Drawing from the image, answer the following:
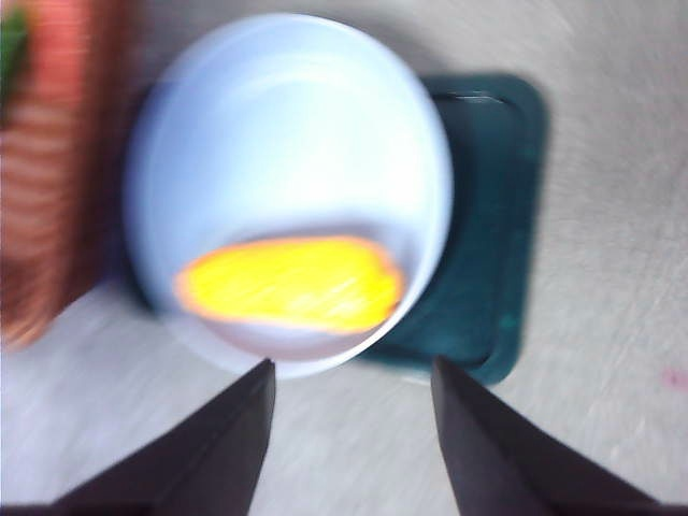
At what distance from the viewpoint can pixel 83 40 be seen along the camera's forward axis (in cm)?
28.7

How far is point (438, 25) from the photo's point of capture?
0.872 feet

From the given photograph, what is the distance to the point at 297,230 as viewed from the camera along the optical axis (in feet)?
0.963

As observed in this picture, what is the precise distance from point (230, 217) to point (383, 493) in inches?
7.43

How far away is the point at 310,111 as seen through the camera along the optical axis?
282mm

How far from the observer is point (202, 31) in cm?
32.7

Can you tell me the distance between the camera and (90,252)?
0.351 metres

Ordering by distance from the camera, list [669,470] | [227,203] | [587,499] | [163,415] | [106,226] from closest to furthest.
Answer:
1. [587,499]
2. [669,470]
3. [227,203]
4. [163,415]
5. [106,226]

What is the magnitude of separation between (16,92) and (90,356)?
19.1 centimetres

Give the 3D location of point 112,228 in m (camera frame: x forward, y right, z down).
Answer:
(0.360, -0.177, -0.021)

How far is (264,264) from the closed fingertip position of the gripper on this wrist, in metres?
0.138

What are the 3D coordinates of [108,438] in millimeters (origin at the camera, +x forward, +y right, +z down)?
(355, -178, 132)

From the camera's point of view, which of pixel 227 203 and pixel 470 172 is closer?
pixel 470 172

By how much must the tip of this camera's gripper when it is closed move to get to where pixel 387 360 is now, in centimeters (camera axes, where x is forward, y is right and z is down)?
(14.7, 1.9, 2.9)

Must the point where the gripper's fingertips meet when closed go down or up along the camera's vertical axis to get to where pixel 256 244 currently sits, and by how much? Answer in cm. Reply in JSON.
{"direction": "up", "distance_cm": 3.6}

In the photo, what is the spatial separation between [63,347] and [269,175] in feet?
0.728

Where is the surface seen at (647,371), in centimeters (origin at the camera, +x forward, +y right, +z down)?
(22.6, 13.7, 5.3)

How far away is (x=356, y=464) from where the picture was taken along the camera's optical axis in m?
0.280

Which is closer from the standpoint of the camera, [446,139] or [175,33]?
[446,139]

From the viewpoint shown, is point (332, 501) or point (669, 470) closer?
point (669, 470)

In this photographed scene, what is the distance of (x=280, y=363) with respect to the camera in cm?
27.3

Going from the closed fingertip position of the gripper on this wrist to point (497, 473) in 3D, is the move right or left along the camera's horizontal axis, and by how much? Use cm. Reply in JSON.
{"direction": "right", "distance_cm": 2.3}

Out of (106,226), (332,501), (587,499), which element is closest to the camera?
(587,499)

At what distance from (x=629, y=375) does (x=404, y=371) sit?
0.108 meters

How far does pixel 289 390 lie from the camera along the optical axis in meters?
0.299

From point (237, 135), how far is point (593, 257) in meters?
0.214

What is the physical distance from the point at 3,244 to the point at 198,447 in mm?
414
